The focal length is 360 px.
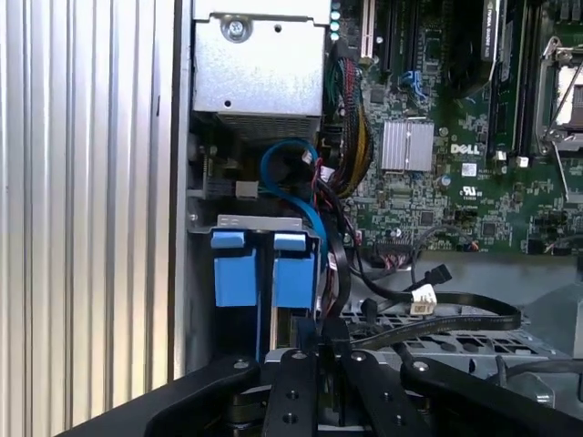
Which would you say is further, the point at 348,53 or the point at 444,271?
the point at 444,271

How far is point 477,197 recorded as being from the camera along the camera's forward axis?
0.32 meters

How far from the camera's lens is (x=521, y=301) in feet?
1.12

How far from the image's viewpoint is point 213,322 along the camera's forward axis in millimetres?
264

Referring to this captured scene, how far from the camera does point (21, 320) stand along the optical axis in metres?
0.34

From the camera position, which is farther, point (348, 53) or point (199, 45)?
point (348, 53)

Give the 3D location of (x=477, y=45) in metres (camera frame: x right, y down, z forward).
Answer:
(0.129, -0.123, 0.247)

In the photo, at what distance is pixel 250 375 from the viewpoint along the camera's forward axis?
0.341 feet

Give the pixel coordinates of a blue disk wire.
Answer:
[266,168]

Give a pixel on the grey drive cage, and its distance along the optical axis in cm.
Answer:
(260,221), 18.7 cm

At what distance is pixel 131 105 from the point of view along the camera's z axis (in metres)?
0.33

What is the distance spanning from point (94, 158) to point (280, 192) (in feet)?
0.67

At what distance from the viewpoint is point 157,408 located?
0.09 metres

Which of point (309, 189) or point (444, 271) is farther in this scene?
point (444, 271)

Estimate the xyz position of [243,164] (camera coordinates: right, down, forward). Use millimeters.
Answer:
(-34, -40, 250)

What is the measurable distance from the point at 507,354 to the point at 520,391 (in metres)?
0.04

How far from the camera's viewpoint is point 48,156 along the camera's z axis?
0.34 meters

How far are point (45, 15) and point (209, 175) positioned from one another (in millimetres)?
273

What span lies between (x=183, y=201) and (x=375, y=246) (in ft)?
0.65
